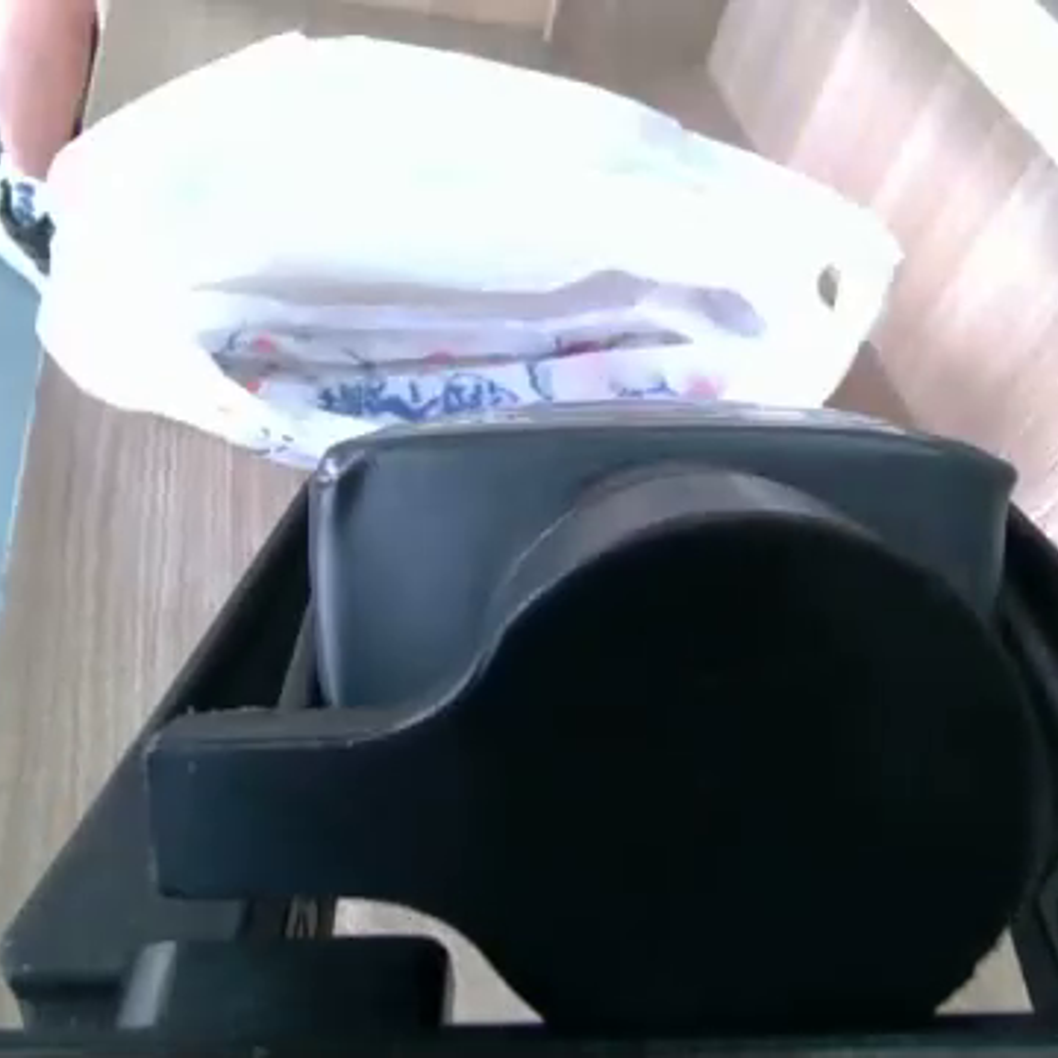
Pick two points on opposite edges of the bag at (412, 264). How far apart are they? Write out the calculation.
Real span ≈ 36.2 cm
Edge pixels: (54, 205), (863, 340)
Apparent span = √((863 - 54)² + (340 - 205)²) = 820 px
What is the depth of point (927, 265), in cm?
57.7
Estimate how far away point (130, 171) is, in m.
0.405
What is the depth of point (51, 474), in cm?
41.8
